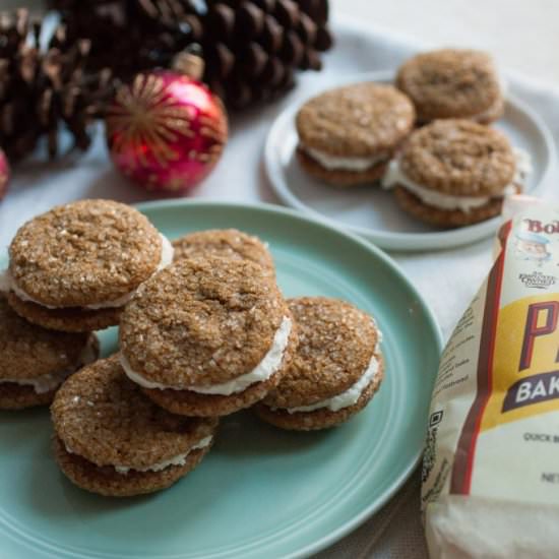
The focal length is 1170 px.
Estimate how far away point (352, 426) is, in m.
0.470
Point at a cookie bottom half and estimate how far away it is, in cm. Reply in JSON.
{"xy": [120, 481], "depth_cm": 43.9}
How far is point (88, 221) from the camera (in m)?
0.480
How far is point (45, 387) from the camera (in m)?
0.475
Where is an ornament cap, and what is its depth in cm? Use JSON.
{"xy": [189, 63], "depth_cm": 60.2}
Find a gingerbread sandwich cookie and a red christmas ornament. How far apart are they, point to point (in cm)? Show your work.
Gingerbread sandwich cookie: at (207, 335), depth: about 43.3 cm
Red christmas ornament: at (167, 128), depth: about 56.6 cm
Gap in the image plane: about 9.8 cm
Depth gap = 56.6 - 43.3 = 13.3 cm
Straight-line distance = sqrt(gap in the image plane^2 + depth gap^2) = sqrt(9.8^2 + 13.3^2) = 16.5 cm
